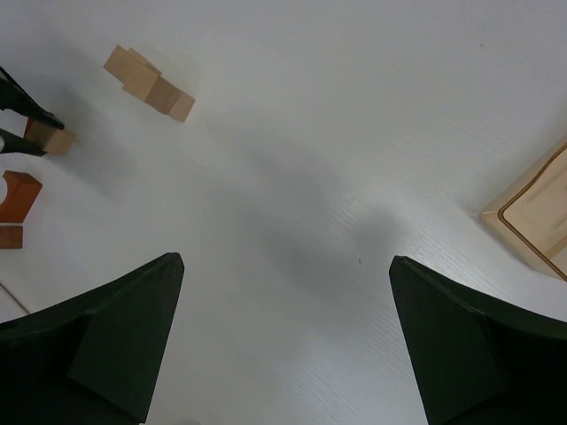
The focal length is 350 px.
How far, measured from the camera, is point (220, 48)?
15.55 inches

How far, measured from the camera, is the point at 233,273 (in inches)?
15.03

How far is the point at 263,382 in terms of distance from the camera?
0.371 metres

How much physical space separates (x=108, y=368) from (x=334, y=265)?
0.283 metres

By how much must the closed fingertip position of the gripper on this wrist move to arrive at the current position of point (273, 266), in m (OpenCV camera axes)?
(-0.015, 0.032, 0.223)

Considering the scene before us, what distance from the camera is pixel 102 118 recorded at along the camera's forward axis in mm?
427

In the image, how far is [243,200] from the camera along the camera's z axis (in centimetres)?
38.2

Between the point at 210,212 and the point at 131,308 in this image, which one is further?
the point at 210,212

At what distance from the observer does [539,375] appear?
62 mm

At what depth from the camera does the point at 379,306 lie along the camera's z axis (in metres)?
0.347

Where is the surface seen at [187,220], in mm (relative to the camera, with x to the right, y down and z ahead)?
(-117, 5, 396)

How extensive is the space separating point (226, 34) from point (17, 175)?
1.013 ft

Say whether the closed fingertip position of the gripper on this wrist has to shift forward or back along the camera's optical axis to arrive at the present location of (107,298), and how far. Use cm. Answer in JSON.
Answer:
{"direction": "back", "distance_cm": 5.4}

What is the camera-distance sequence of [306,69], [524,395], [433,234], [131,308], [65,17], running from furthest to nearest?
[65,17] > [306,69] > [433,234] > [131,308] > [524,395]

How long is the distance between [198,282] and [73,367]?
1.054ft

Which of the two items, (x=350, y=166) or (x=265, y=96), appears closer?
(x=350, y=166)

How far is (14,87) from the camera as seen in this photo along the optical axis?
29.6cm

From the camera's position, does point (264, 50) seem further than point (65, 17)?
No

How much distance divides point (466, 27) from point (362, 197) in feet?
0.636

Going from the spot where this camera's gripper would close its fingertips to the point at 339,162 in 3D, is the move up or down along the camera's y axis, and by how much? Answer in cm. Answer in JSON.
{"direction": "up", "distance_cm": 7.8}

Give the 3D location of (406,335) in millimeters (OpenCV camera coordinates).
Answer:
(44, 45, 133)

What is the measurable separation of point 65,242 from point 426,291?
45.7 cm

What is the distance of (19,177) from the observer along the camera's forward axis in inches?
16.70

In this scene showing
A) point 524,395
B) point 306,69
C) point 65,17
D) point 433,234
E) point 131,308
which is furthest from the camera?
point 65,17

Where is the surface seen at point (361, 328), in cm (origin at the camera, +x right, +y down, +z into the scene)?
(7.2, 11.3, 35.0)

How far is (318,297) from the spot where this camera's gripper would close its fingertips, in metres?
0.223

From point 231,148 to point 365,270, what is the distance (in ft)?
0.640
